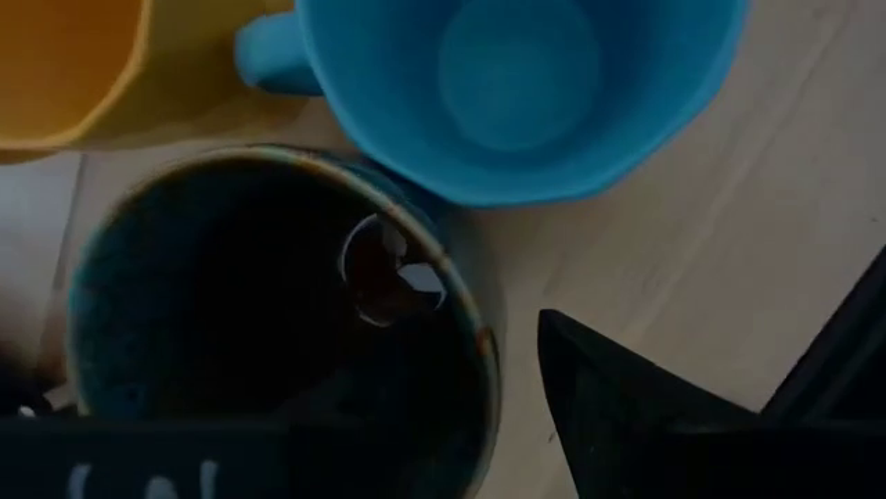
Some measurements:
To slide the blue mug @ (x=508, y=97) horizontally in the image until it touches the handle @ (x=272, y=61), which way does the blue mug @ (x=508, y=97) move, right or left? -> left
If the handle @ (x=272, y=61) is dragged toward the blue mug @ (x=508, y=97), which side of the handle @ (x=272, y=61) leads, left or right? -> right
